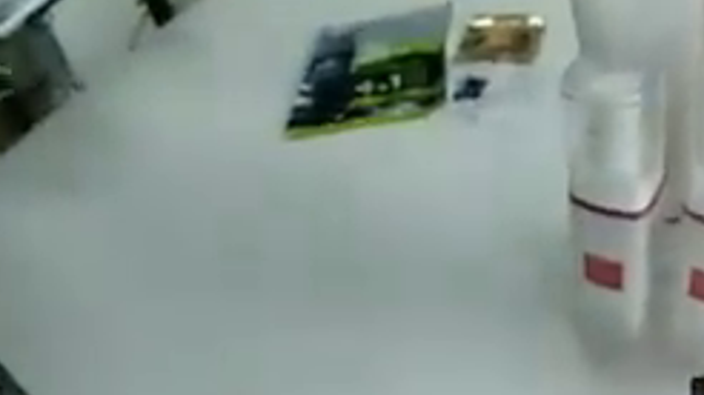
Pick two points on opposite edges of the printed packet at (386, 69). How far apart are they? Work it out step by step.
Actual span ≈ 11.8 cm
Edges: (296, 87), (448, 57)
Span in the image = √((448 - 296)² + (87 - 57)²) = 155 px
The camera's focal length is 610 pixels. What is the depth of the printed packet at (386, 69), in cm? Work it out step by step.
Depth = focal length · actual span / span in the image = 610 · 11.8 / 155 = 46.4 cm
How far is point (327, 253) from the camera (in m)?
0.315
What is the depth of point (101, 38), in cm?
212.4
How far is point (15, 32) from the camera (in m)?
0.525
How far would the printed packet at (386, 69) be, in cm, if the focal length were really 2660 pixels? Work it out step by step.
Depth = focal length · actual span / span in the image = 2660 · 11.8 / 155 = 202.5 cm
